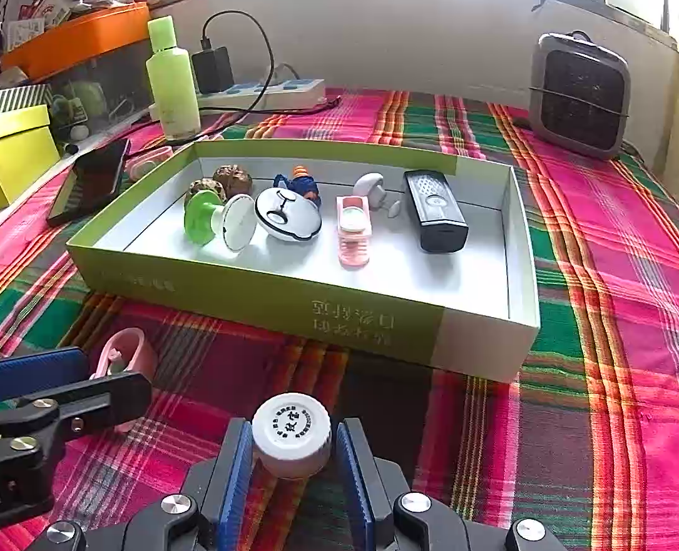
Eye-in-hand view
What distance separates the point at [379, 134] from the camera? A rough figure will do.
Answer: 37 centimetres, roughly.
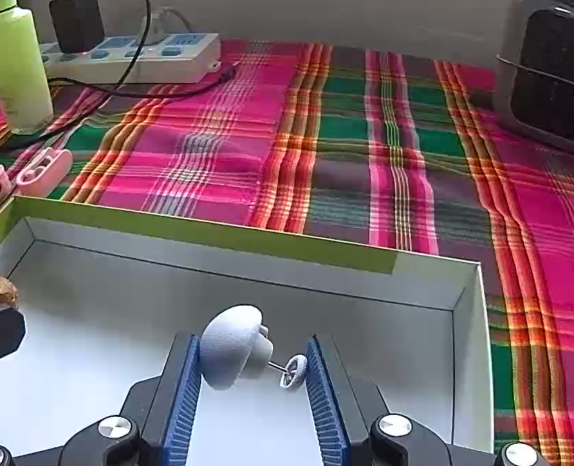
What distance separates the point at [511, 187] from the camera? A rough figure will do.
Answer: 27 centimetres, roughly.
